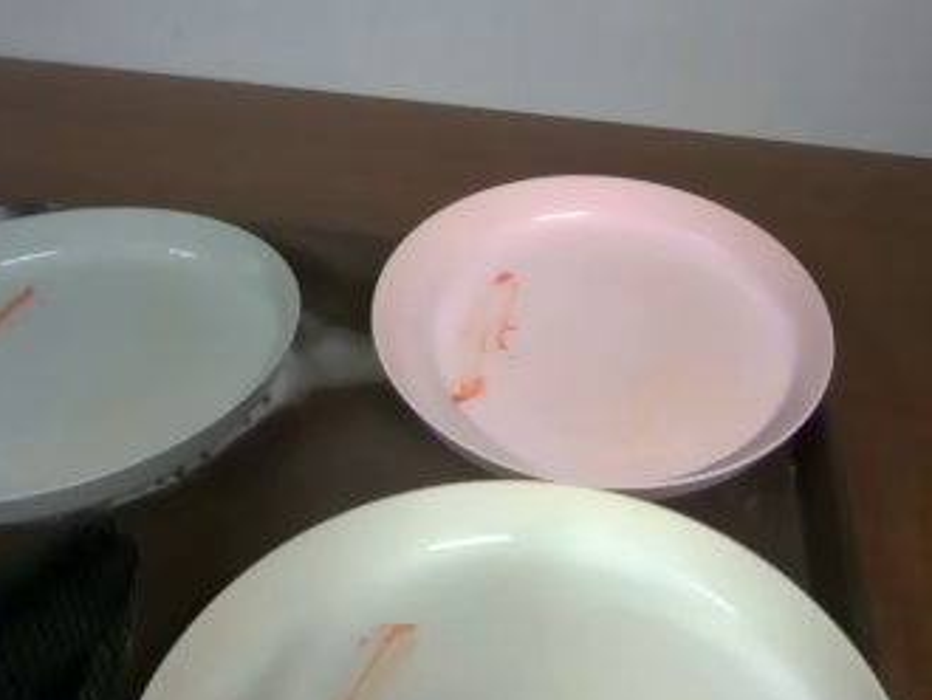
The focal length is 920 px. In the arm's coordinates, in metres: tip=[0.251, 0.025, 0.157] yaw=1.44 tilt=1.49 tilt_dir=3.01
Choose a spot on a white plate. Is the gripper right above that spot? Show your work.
White plate: pixel (15, 373)
Going straight down, the gripper lands: below the image
Gap right in the image: about -0.207 m
Gap up in the image: about 0.214 m
Image right, in the arm's axes = (cos(yaw), sin(yaw)) = (cos(1.44), sin(1.44)) = (0.130, 0.991)
Image up, in the arm's axes = (-sin(yaw), cos(yaw)) = (-0.991, 0.130)
Move = gap right * image right + gap up * image up = -0.207 * (0.130, 0.991) + 0.214 * (-0.991, 0.130) = (-0.239, -0.177) m
New position = tip + move = (0.251, 0.025) + (-0.239, -0.177) = (0.012, -0.152) m
Length of the move = sqrt((-0.239)^2 + (-0.177)^2) = 0.297 m
Lined up (within 0.02 m)? 0.297 >= 0.02, so no
